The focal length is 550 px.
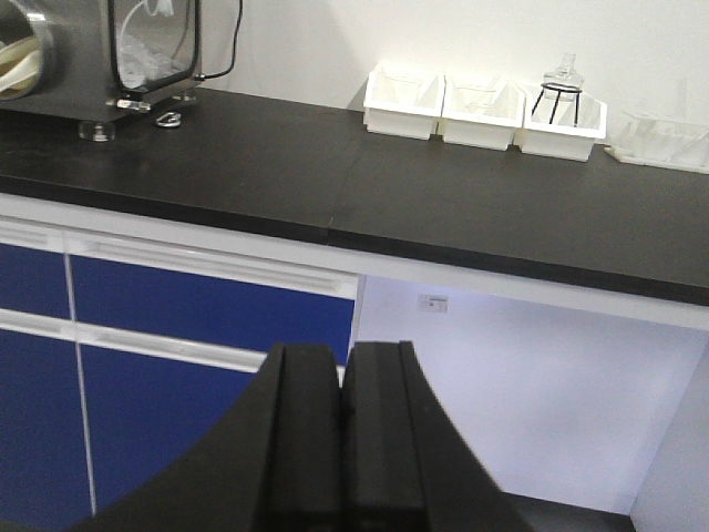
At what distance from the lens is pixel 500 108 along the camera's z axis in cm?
118.8

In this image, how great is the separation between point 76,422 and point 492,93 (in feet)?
3.399

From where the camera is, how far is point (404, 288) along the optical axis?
1107 millimetres

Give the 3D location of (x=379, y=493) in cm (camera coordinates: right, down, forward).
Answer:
(0.5, 3.3, 7.4)

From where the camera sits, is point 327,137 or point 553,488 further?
point 553,488

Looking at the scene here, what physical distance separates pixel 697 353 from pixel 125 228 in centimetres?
104.7

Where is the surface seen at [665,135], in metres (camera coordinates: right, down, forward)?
(0.670, -0.222, 1.135)

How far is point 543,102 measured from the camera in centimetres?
114.3

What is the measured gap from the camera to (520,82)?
126.1 cm

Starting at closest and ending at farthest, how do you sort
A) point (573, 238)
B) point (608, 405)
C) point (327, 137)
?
point (573, 238) → point (327, 137) → point (608, 405)

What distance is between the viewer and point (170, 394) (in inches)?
32.76

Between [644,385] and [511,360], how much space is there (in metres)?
0.262

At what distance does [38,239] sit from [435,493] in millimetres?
803

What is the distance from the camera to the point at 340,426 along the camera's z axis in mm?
93

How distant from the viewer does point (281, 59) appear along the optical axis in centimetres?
131.1

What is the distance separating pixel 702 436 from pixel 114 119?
116.8cm

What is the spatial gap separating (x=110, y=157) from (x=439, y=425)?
822 mm

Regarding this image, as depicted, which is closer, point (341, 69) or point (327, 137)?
point (327, 137)

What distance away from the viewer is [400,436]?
86mm

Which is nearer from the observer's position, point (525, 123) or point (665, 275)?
point (665, 275)

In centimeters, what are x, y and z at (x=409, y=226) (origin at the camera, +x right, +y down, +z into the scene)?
(8.8, -2.1, 69.0)

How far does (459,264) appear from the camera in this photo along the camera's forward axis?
66.2 cm

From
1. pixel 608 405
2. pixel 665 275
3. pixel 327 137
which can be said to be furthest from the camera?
pixel 608 405
